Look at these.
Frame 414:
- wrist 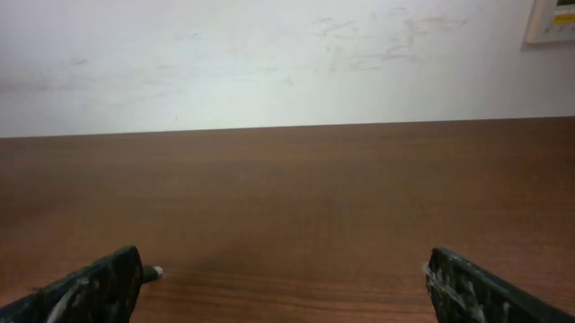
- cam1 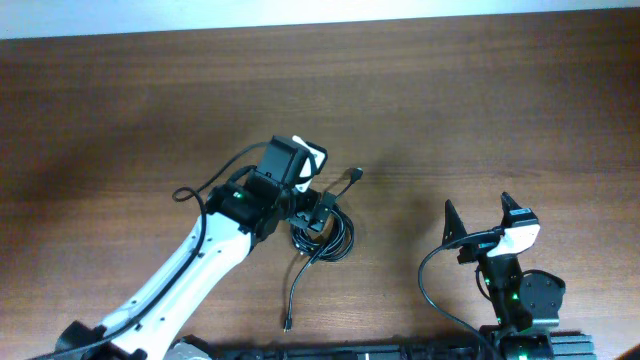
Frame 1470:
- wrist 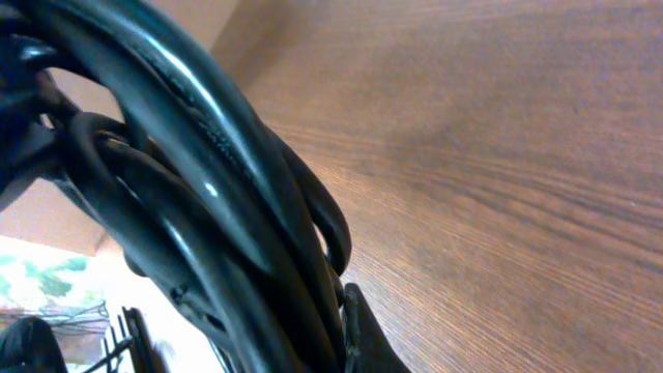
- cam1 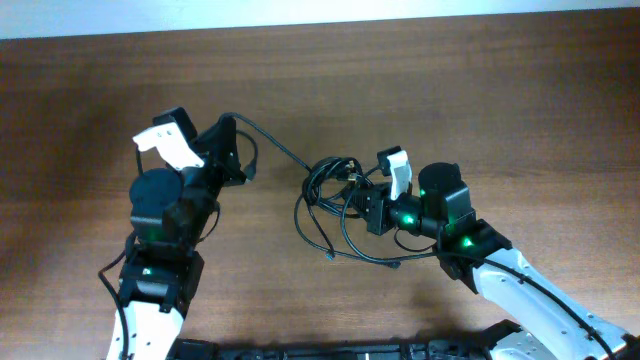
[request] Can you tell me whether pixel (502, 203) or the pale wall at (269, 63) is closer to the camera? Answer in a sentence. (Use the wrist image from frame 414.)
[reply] Pixel (502, 203) is closer.
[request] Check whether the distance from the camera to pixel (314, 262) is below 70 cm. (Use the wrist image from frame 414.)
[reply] yes
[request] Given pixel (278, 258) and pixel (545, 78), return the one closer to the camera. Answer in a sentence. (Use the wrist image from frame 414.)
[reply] Pixel (278, 258) is the nearer one.
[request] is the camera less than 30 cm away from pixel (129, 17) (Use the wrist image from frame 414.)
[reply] no
